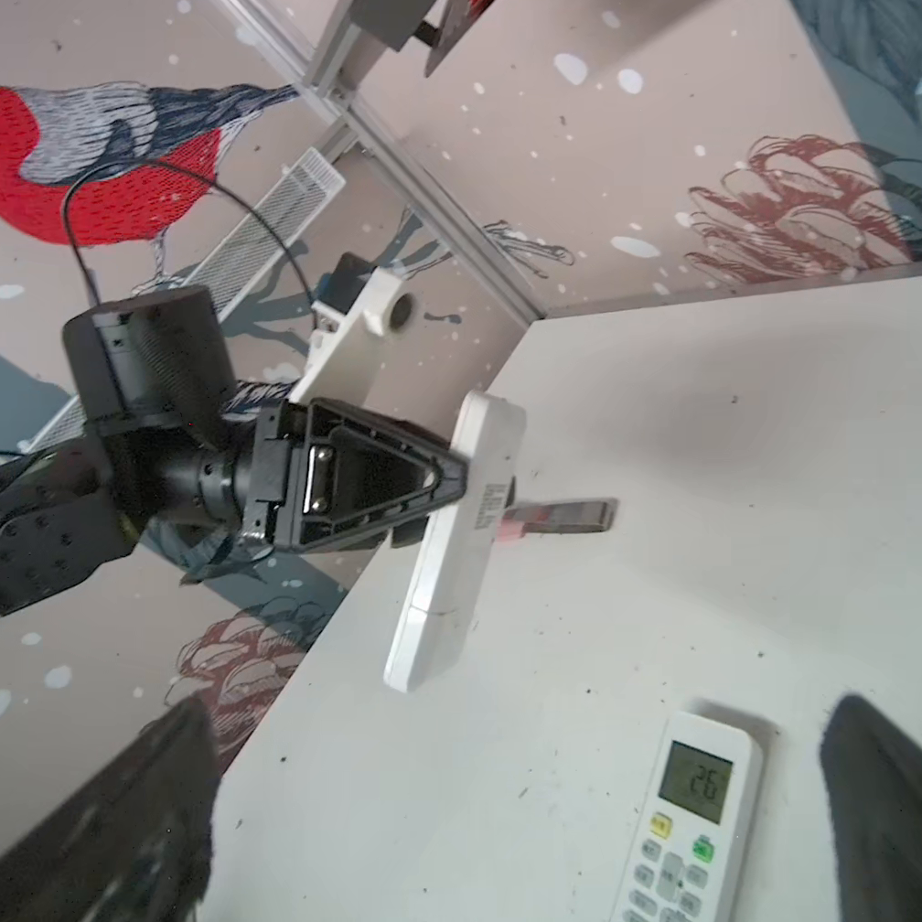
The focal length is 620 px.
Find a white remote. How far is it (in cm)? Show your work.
Position in the image: (687, 846)
Opposite edges: (640, 819), (742, 848)
Span in pixels = √((742 - 640)² + (848 - 819)²) = 106 px
Physical span ≈ 5.2 cm
Distance = focal length · physical span / span in pixels = 620 · 5.2 / 106 = 30.4 cm
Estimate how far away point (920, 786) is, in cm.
7.4
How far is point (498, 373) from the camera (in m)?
0.94
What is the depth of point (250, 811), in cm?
61.8
